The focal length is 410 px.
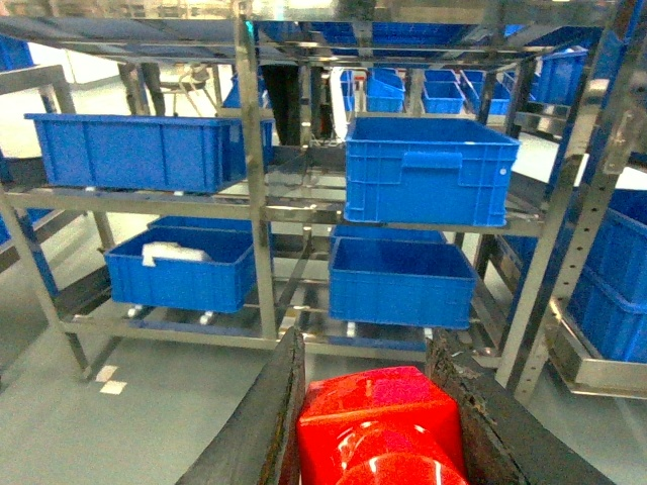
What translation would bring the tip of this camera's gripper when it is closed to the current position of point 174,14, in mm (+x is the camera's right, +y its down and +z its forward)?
(-305, -477, 672)

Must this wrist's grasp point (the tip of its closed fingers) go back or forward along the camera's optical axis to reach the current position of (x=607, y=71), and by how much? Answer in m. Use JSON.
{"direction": "forward", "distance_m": 0.630}

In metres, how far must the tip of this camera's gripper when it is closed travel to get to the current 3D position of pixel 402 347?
1.088

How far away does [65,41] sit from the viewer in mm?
1097

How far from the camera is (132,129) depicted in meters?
0.962

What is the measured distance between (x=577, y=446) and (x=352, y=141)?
3.725 feet

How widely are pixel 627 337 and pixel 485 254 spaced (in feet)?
2.501

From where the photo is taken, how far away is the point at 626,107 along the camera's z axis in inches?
30.97

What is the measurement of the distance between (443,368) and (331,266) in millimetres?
1122

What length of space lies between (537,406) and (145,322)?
126.8cm

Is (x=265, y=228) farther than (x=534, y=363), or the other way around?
(x=534, y=363)

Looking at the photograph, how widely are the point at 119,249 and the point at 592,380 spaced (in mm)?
1412

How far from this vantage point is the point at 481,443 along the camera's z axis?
70mm

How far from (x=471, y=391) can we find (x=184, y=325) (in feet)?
4.062

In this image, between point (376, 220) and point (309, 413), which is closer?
point (309, 413)

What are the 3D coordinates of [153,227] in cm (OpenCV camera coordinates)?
(-64.8, -8.7, 149.3)

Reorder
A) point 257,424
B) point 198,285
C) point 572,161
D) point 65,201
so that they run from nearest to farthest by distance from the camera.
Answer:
point 257,424, point 572,161, point 65,201, point 198,285

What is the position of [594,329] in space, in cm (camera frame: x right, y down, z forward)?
(68.3, 20.2, 103.7)

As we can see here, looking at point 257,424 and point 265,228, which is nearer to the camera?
point 257,424

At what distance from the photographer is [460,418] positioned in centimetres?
7.7

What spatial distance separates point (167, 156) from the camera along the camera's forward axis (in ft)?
3.218

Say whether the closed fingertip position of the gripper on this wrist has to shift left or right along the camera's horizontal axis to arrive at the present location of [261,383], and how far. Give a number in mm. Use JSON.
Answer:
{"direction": "left", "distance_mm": 22}

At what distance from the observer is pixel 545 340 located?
110.8cm

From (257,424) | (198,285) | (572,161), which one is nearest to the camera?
(257,424)

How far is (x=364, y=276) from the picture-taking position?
116.6 cm

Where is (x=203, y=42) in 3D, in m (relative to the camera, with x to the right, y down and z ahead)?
(-0.314, -0.523, 1.010)

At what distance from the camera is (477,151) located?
735 millimetres
